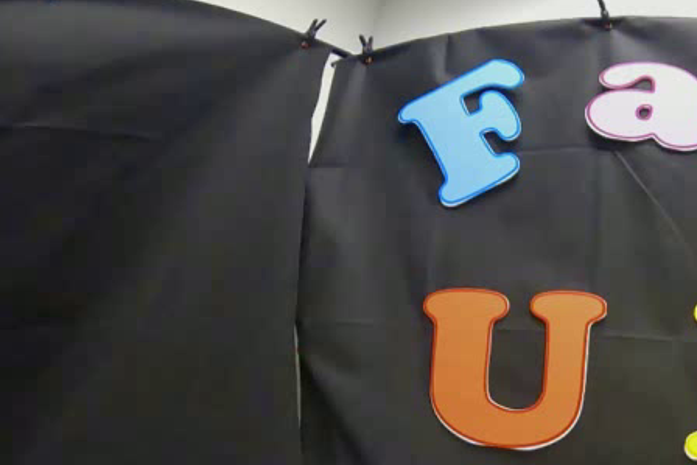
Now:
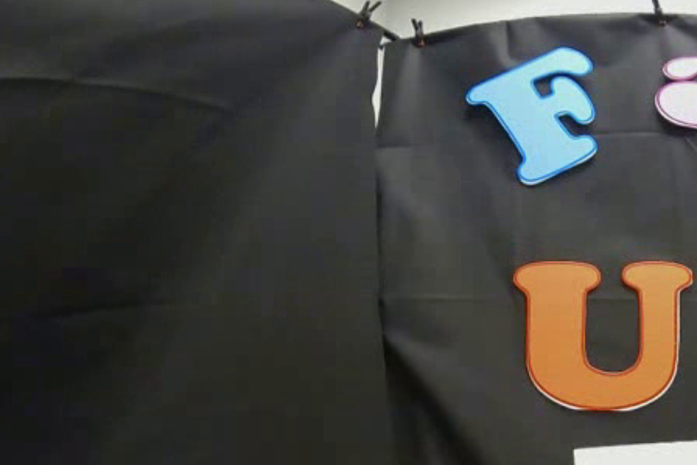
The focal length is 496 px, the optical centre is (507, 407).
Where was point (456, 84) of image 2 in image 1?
[392, 102]
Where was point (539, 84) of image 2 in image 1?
[468, 99]
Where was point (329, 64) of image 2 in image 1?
[265, 87]
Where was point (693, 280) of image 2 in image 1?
[606, 312]
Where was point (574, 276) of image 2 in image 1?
[483, 304]
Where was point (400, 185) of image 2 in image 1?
[328, 208]
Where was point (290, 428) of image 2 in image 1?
[196, 442]
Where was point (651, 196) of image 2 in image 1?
[572, 218]
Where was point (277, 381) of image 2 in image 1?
[186, 399]
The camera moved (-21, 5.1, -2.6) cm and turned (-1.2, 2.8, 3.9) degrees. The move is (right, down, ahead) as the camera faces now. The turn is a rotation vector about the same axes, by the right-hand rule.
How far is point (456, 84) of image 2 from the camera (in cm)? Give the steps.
In image 1: (392, 102)
Lens distortion: too large to triangulate
Depth ≈ 81.3 cm
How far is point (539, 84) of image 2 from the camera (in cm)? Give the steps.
In image 1: (468, 99)
Lens distortion: too large to triangulate
Depth ≈ 78.8 cm
